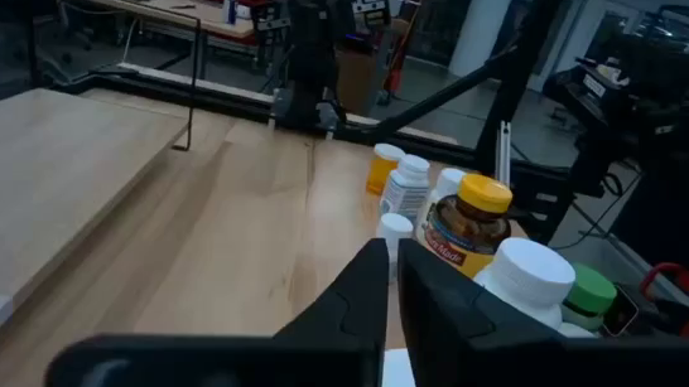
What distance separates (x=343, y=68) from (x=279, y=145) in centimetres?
232.9

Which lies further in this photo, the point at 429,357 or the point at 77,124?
the point at 77,124

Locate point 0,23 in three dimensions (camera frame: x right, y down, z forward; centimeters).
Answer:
(-255.7, -127.0, 309.4)

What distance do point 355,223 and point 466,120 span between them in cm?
395.6

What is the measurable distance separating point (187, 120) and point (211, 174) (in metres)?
0.089

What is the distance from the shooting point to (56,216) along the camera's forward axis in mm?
334

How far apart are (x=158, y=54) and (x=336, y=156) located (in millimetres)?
3784

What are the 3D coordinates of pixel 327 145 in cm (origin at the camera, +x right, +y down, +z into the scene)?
(-3.0, -8.8, 75.0)

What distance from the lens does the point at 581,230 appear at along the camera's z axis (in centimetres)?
305.5

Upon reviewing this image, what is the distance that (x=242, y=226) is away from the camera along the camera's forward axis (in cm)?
46.3

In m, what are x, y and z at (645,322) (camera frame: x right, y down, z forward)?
(0.313, 0.134, 0.411)

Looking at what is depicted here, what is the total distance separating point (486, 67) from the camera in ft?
2.501

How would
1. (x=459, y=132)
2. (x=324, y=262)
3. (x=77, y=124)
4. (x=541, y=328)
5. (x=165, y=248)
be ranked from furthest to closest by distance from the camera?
1. (x=459, y=132)
2. (x=77, y=124)
3. (x=324, y=262)
4. (x=165, y=248)
5. (x=541, y=328)

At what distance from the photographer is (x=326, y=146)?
74.2cm

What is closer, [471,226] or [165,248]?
[471,226]

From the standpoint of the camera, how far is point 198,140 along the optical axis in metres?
0.638

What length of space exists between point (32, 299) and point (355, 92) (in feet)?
9.052

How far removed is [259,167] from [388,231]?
275mm

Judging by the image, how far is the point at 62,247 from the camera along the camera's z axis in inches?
12.13

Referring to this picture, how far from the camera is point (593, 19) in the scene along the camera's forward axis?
14.340ft

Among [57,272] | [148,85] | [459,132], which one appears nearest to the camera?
[57,272]

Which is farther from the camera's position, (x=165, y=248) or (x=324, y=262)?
(x=324, y=262)

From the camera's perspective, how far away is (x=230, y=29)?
2.053 meters
